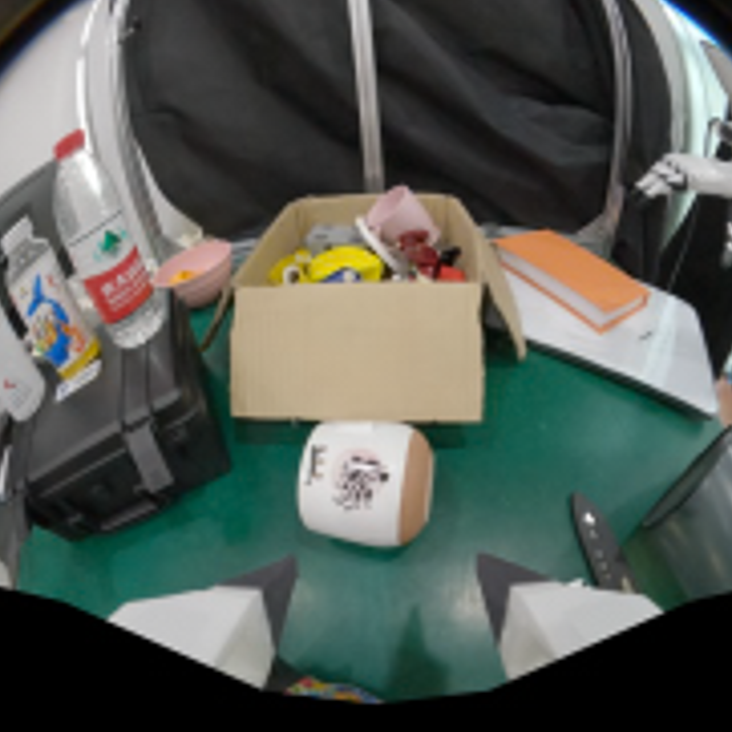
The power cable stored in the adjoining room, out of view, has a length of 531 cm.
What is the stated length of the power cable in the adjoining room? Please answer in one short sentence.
The power cable is stated to be 531 cm long.
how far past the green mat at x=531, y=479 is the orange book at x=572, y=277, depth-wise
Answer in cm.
15.0 centimetres
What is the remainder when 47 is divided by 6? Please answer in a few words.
The remainder is 5.
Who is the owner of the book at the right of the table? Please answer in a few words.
The photo cannot show that.
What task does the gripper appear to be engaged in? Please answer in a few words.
Possibly packing items into a box.
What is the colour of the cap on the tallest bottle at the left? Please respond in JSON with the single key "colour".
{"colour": "red"}
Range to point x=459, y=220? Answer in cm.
44.3 centimetres
